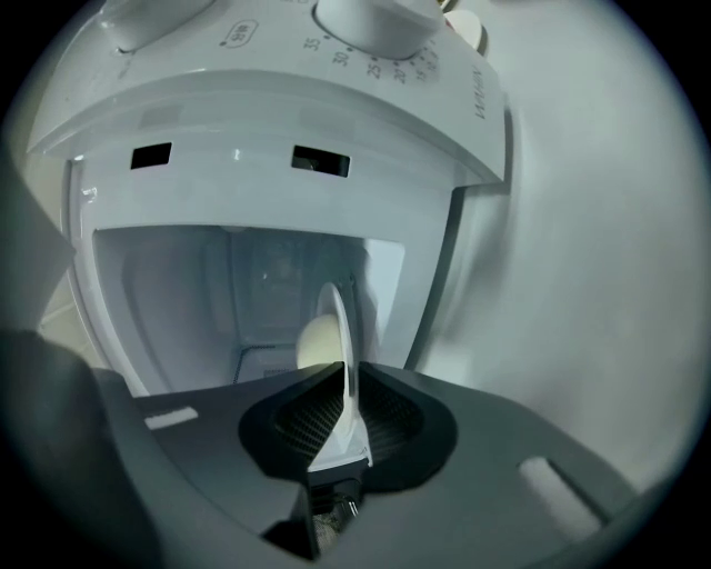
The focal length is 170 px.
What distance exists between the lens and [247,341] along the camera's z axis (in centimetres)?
33.6

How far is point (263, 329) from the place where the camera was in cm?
34.3

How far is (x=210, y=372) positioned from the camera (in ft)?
0.688

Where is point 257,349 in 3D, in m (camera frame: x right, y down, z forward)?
(-0.219, 0.157, 0.336)

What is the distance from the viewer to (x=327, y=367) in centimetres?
9.7

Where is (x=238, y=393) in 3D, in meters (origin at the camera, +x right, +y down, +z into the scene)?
(-0.054, 0.053, 0.061)

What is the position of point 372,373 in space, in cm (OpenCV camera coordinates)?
(1.1, 5.3, 8.8)

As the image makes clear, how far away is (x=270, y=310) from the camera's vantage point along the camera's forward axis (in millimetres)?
336

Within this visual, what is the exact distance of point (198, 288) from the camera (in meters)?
0.201

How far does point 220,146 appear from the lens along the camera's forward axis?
0.066 metres

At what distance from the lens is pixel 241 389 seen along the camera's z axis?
6.5 centimetres

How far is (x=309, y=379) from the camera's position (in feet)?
0.267
